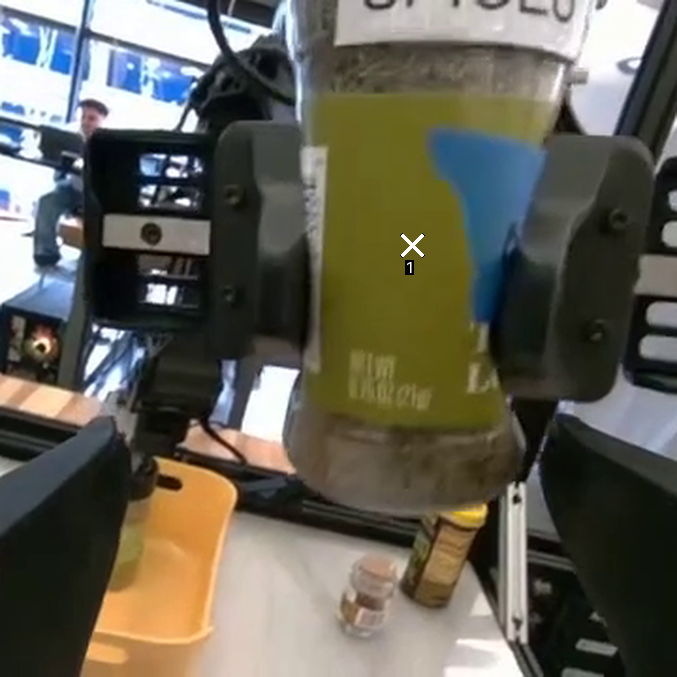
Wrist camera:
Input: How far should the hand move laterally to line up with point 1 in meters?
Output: 0.009 m right
